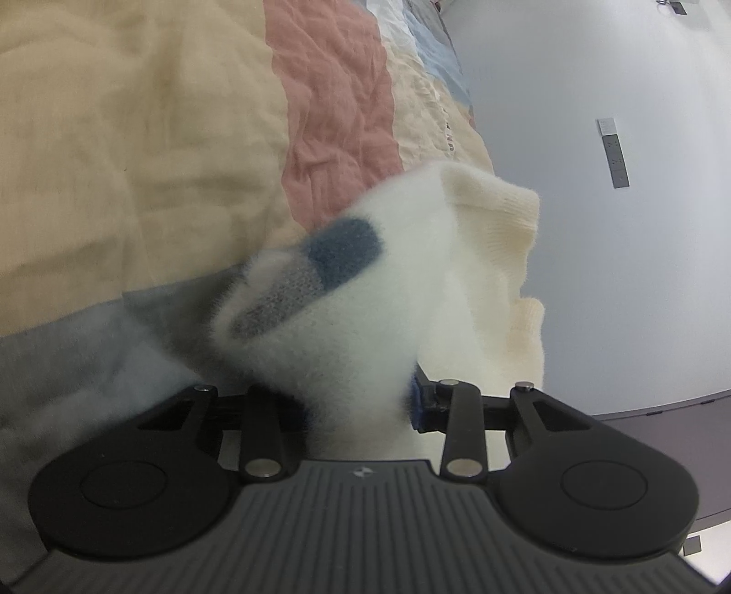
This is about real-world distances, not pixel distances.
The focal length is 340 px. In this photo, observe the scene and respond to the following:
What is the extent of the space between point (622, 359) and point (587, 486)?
198.1cm

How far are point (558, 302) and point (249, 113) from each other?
1.78 m

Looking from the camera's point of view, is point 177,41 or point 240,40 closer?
point 177,41

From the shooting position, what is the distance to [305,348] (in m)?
0.10

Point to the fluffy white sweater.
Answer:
[346, 329]

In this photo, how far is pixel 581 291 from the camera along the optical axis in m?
1.50

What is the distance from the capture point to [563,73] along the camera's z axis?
1.23 meters

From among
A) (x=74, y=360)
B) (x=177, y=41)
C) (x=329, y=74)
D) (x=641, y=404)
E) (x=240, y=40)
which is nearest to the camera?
(x=74, y=360)

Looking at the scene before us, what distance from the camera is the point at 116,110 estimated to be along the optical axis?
0.260 feet

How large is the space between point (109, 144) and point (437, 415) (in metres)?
0.14

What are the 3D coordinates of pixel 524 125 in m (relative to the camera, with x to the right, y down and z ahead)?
(0.775, -0.790, 1.415)

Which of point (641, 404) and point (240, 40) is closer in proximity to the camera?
point (240, 40)

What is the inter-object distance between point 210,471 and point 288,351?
4.6 cm

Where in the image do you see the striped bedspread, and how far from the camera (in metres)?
(136, 137), 0.090 metres

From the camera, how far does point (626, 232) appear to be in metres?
1.31

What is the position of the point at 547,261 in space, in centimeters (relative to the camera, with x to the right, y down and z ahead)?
(90.7, -12.9, 155.0)

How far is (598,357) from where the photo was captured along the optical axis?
1521 millimetres

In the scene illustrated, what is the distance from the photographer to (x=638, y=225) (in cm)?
126.7

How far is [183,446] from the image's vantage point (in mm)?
62
